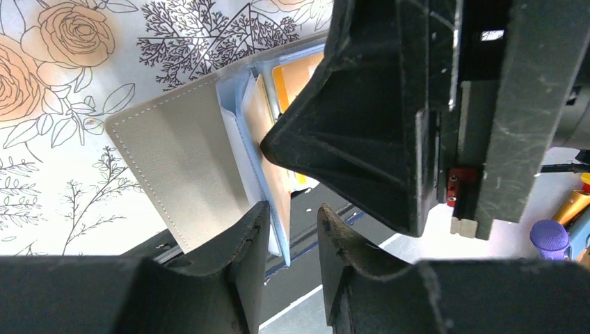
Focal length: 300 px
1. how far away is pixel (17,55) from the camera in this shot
About 0.125 m.
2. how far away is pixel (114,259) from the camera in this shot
About 0.034 m.
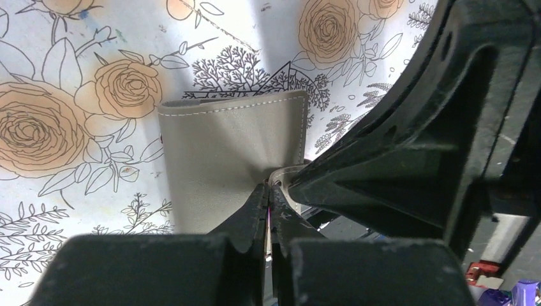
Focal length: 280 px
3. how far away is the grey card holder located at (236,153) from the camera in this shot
About 0.137 m.
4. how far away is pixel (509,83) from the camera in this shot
About 0.062 m.
